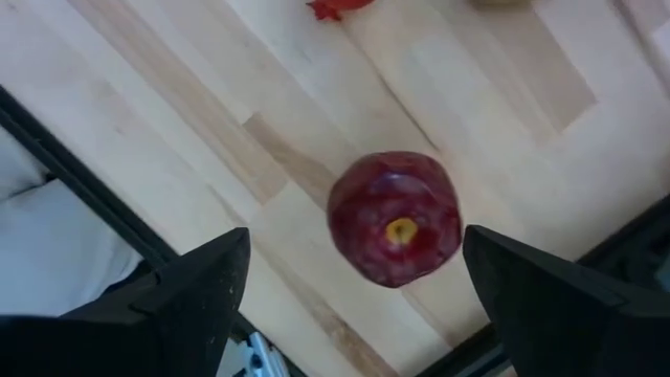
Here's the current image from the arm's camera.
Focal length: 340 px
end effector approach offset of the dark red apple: 0.039 metres
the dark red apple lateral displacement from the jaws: 0.017 metres to the right
